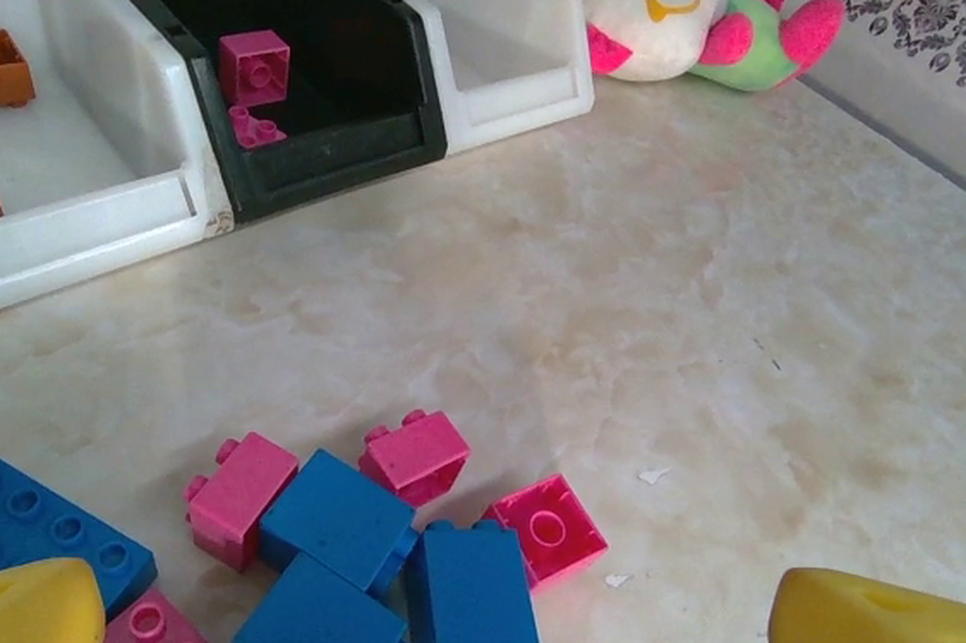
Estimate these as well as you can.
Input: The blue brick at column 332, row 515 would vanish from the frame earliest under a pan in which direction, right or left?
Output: Right.
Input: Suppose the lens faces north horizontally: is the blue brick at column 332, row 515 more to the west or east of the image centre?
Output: West.
